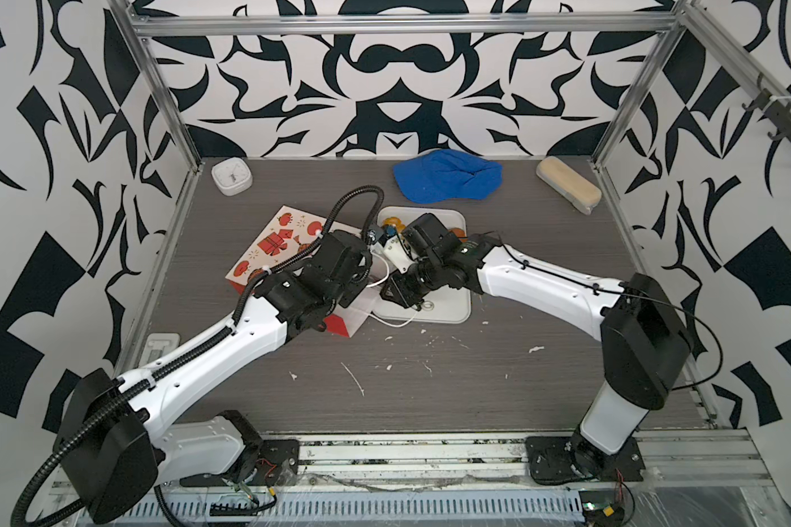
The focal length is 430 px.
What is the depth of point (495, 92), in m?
1.13
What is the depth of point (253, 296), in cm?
54.4
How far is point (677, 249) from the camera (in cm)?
96.5
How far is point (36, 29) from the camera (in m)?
0.71
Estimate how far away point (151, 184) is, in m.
1.07
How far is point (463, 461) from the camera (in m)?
0.76
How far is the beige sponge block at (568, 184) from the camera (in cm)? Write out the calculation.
Real size ≈ 18.9 cm
Edges: (540, 160), (597, 207)
Apparent size = √((597 - 540)² + (207 - 160)²) = 74 px
Depth = focal length × real size / apparent size = 430 × 18.9 / 74 = 109.8 cm
